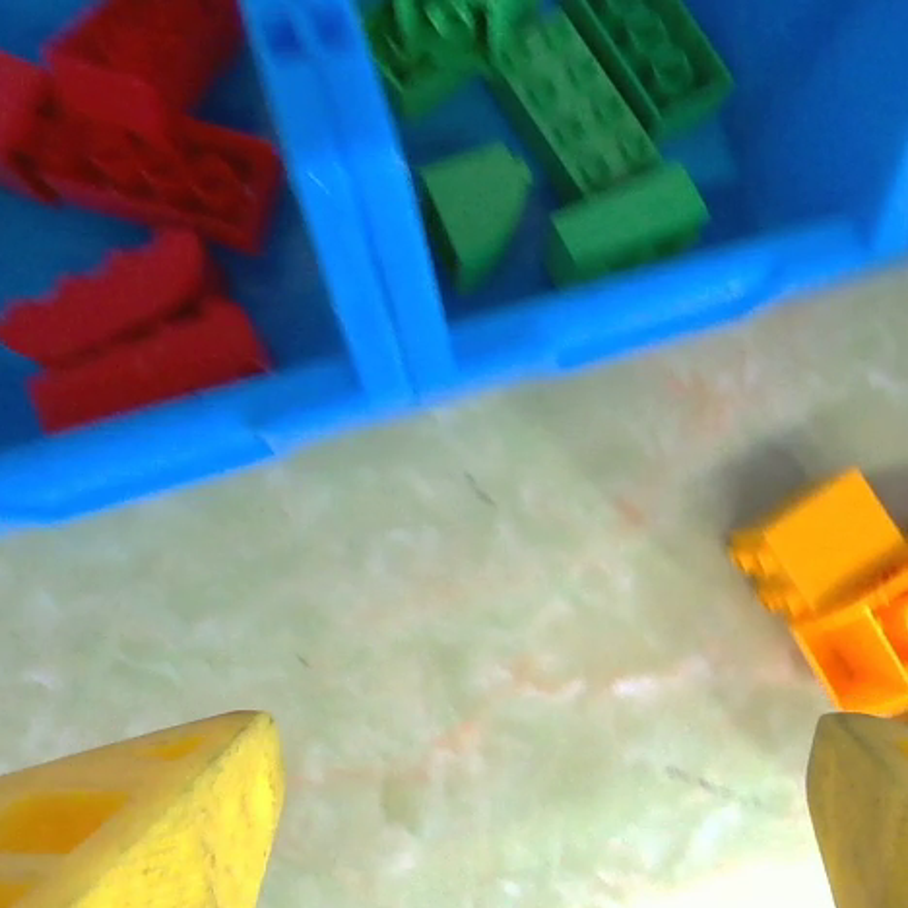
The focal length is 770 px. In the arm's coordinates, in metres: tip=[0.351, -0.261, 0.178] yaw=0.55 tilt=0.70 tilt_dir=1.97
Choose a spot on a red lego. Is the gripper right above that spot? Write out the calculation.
Red lego: pixel (136, 63)
Where the gripper would land: (485, 639)
Error right in the image ≈ -0.112 m
Error up in the image ≈ 0.169 m
Image right, in the arm's axes = (cos(yaw), sin(yaw)) = (cos(0.55), sin(0.55)) = (0.853, 0.523)
Image up, in the arm's axes = (-sin(yaw), cos(yaw)) = (-0.523, 0.853)
Move = error right × image right + error up × image up = -0.112 × (0.853, 0.523) + 0.169 × (-0.523, 0.853) = (-0.184, 0.086) m
Target = tip + move = (0.351, -0.261) + (-0.184, 0.086) = (0.167, -0.175) m
Length of the move = √((-0.184)² + 0.086²) = 0.203 m
Lined up (within 0.02 m)? 0.203 ≥ 0.02, so no
